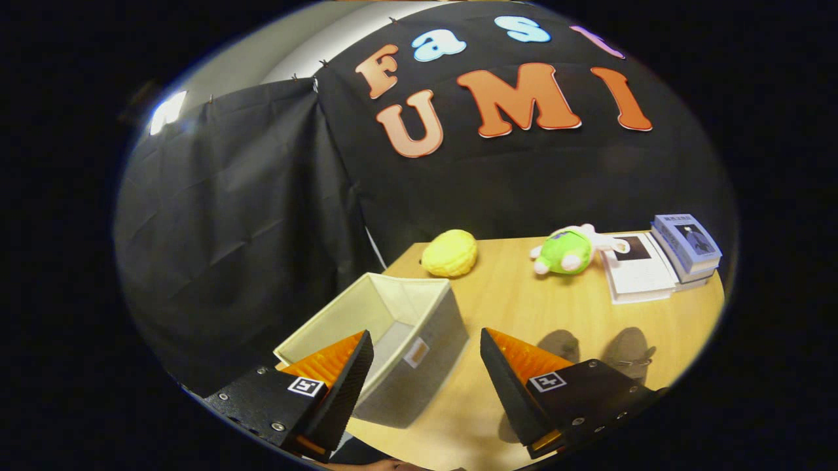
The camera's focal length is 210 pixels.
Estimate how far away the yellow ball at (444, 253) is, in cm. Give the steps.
Physical size ≈ 14.7 cm
Edges: (423, 253), (476, 253)
Apparent size = 476 - 423 = 53 px
Distance from the camera = focal length * physical size / apparent size = 210 * 14.7 / 53 = 58.2 cm
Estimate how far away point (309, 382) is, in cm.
6.4
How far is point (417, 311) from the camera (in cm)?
38.4
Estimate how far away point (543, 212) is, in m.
0.662
